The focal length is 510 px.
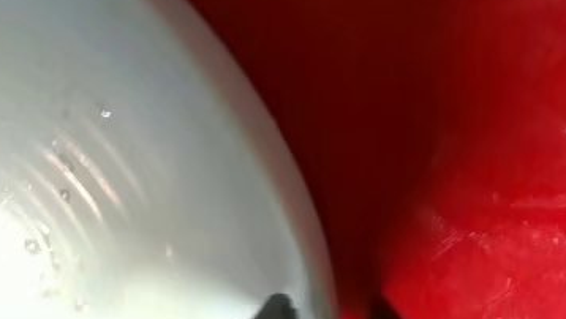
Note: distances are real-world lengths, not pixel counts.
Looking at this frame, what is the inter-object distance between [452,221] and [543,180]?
0.054ft

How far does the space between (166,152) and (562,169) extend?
67 millimetres

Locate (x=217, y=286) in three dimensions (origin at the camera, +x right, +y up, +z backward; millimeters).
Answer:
(-13, -25, -105)

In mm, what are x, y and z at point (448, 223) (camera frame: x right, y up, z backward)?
(29, -11, -87)

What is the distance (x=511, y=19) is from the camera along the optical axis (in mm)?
69

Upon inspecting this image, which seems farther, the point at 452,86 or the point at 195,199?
the point at 195,199

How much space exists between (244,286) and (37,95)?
2.13 inches

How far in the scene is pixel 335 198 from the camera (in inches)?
3.66

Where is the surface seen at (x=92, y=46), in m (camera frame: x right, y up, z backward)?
(-0.033, 0.020, -0.091)

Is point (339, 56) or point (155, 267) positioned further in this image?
point (155, 267)

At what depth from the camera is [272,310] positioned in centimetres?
8.5

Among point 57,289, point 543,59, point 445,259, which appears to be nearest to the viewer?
point 543,59

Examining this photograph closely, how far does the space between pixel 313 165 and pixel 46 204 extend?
61 mm

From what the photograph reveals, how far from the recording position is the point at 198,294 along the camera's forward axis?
0.108 m

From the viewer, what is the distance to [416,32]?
0.075 meters

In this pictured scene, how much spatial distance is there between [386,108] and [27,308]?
106mm

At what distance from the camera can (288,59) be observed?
3.33 inches

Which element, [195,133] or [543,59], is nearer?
[543,59]

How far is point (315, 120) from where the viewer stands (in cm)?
8.8

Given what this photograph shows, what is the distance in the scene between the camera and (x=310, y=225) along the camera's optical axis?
9.4 cm

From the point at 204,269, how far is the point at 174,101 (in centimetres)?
3.5

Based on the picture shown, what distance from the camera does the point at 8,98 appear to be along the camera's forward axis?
0.105 metres

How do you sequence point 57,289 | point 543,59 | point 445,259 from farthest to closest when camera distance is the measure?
point 57,289 > point 445,259 > point 543,59
